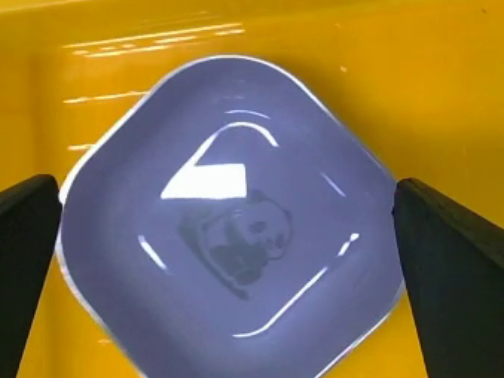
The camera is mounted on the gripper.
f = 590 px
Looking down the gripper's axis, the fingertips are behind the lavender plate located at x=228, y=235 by 6.0 cm.
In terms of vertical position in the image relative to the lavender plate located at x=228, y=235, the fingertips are further up.
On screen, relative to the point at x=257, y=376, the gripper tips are higher.
